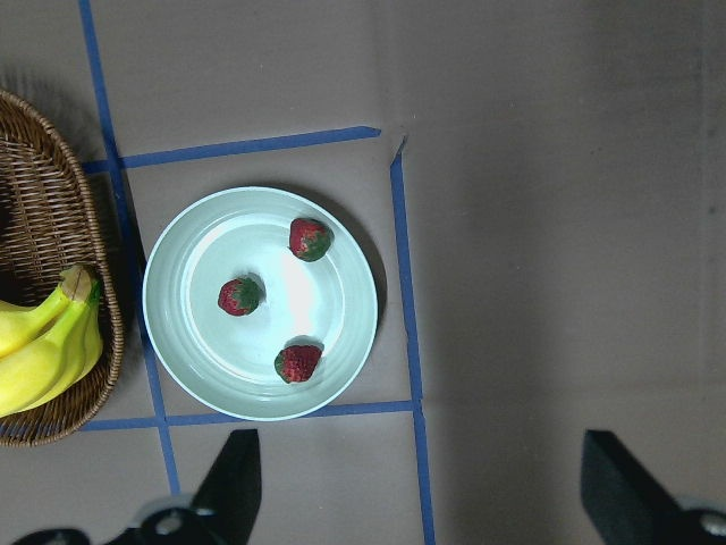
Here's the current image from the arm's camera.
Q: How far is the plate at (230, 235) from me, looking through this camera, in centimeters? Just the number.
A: 45.0
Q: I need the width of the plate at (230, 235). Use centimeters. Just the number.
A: 19.7
